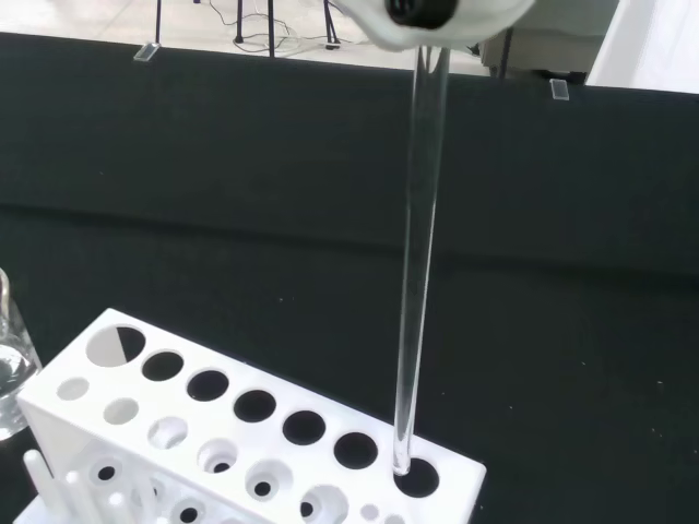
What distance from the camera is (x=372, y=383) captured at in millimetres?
465

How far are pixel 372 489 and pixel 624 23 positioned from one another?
151.9 centimetres

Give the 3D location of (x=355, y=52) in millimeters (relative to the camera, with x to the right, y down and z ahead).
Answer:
(11, -778, 2472)

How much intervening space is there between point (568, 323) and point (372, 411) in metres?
0.18

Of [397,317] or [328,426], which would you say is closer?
[328,426]

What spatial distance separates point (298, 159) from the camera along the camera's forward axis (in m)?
0.67

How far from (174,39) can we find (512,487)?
237.8 centimetres

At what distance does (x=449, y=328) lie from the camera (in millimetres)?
508

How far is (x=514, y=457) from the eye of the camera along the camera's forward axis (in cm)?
42.8

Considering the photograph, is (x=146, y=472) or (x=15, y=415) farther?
(x=15, y=415)

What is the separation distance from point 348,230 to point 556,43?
1.90 m

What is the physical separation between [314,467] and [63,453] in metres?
0.16

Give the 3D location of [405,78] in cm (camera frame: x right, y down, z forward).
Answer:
(6.4, -22.3, 80.6)

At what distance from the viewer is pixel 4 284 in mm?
392

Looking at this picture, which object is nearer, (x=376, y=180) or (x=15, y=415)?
(x=15, y=415)

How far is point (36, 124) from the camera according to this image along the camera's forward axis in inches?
27.14

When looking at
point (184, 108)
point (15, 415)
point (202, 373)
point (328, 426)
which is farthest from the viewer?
point (184, 108)

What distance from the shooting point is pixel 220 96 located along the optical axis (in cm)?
75.0

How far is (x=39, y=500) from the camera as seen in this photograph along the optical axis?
0.39 meters

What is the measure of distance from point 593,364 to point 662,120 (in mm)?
397

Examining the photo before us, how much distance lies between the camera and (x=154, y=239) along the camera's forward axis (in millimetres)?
566

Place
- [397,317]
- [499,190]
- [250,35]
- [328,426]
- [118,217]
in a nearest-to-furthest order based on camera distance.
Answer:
[328,426], [397,317], [118,217], [499,190], [250,35]

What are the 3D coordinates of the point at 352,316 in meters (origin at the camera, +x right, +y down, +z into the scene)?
(0.000, 0.041, 0.512)
